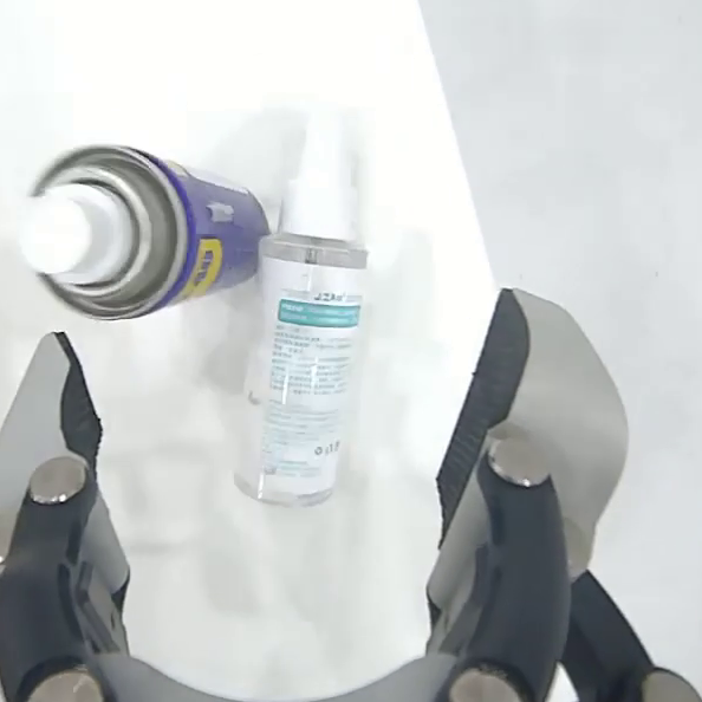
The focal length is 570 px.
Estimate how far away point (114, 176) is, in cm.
13.3
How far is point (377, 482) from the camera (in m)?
0.23
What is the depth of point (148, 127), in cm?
23.1
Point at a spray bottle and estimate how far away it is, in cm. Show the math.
Pixel: (311, 272)
Edges: (287, 504), (328, 111)
Apparent span = √((328 - 287)² + (504 - 111)²) = 395 px
True span ≈ 14.7 cm
Distance = focal length · true span / apparent span = 570 · 14.7 / 395 = 21.2 cm
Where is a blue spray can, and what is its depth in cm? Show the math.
Pixel: (127, 233)
Edges: (115, 318), (167, 161)
Apparent span = √((167 - 115)² + (318 - 161)²) = 165 px
True span ≈ 4.1 cm
Distance = focal length · true span / apparent span = 570 · 4.1 / 165 = 14.2 cm
